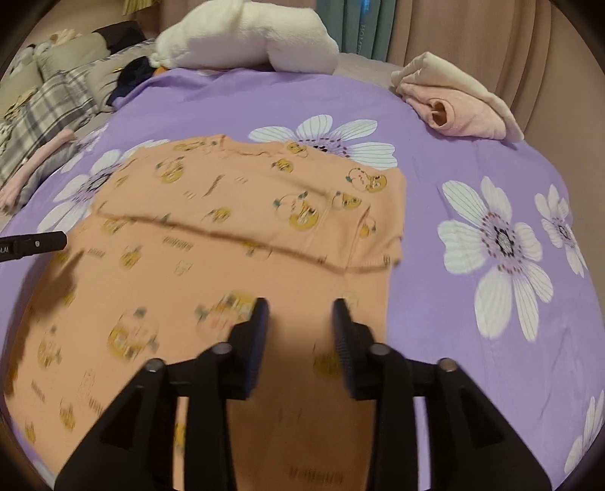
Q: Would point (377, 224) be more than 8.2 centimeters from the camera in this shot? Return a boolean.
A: true
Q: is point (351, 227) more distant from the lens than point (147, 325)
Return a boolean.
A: true
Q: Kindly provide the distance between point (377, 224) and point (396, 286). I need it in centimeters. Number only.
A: 6.0
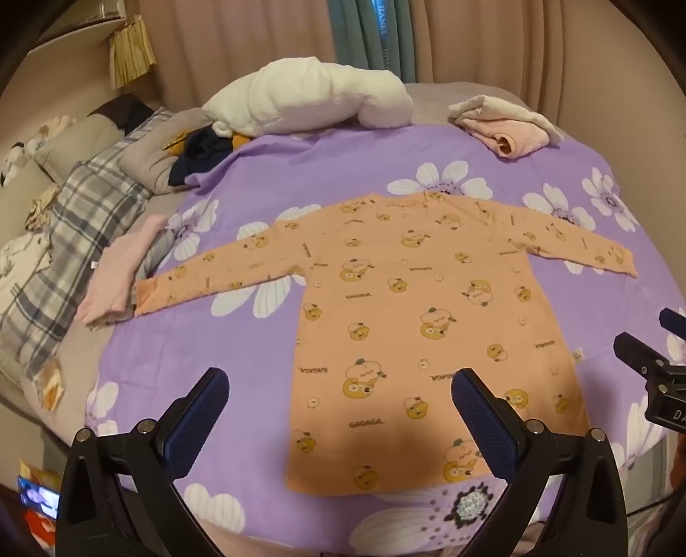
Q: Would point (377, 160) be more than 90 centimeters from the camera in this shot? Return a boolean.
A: false
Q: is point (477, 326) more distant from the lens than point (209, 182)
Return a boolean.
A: false
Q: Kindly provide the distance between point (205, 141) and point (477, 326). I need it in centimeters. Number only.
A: 79.6
